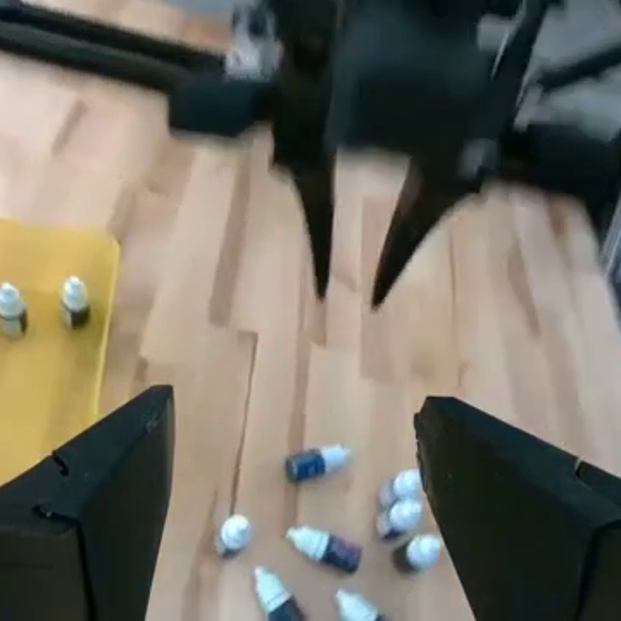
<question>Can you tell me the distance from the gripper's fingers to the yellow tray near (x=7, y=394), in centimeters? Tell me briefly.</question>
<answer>Distance from the fingertips to the yellow tray: 32.8cm.</answer>
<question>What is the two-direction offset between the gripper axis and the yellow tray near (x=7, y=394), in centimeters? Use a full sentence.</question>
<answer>It's 17.9cm to the left and 12.6cm down in the gripper's frame.</answer>
